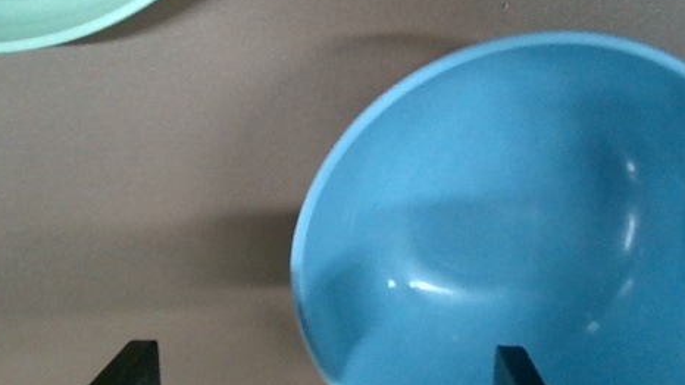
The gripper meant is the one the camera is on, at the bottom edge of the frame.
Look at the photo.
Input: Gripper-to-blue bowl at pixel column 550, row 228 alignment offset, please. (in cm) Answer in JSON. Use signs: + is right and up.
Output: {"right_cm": 7.8, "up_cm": 3.4}
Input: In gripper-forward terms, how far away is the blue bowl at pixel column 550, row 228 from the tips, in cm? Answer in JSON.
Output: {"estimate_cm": 4.4}
